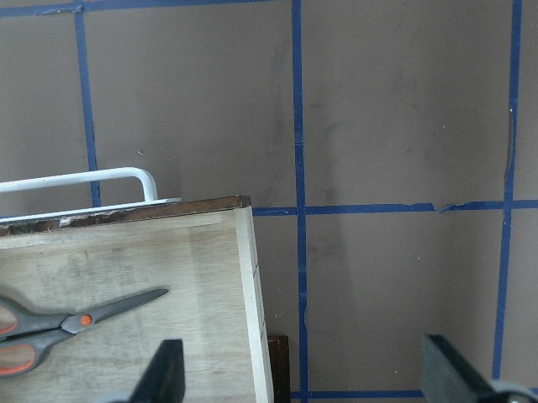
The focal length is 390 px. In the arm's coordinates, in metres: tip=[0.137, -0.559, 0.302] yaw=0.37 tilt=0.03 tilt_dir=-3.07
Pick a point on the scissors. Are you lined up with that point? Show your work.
Scissors: at (29, 333)
Spot straight below the gripper: (291, 227)
Gap right in the image ≈ -0.245 m
Gap up in the image ≈ -0.075 m
Image right, in the arm's axes = (cos(yaw), sin(yaw)) = (cos(0.37), sin(0.37)) = (0.932, 0.362)
Image up, in the arm's axes = (-sin(yaw), cos(yaw)) = (-0.362, 0.932)
Move = gap right · image right + gap up · image up = -0.245 · (0.932, 0.362) + (-0.075) · (-0.362, 0.932) = (-0.201, -0.159) m
Target = tip + move = (0.137, -0.559) + (-0.201, -0.159) = (-0.064, -0.718) m
Distance to move = √((-0.201)² + (-0.159)²) = 0.256 m
Lined up (within 0.02 m)? 0.256 ≥ 0.02, so no
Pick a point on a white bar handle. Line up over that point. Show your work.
White bar handle: at (116, 172)
Spot straight below the gripper: (291, 227)
Gap right in the image ≈ -0.143 m
Gap up in the image ≈ 0.071 m
Image right, in the arm's axes = (cos(yaw), sin(yaw)) = (cos(0.37), sin(0.37)) = (0.932, 0.362)
Image up, in the arm's axes = (-sin(yaw), cos(yaw)) = (-0.362, 0.932)
Move = gap right · image right + gap up · image up = -0.143 · (0.932, 0.362) + 0.071 · (-0.362, 0.932) = (-0.159, 0.014) m
Target = tip + move = (0.137, -0.559) + (-0.159, 0.014) = (-0.022, -0.545) m
Distance to move = √((-0.159)² + 0.014²) = 0.160 m
Lined up already (within 0.02 m)? 0.160 ≥ 0.02, so no
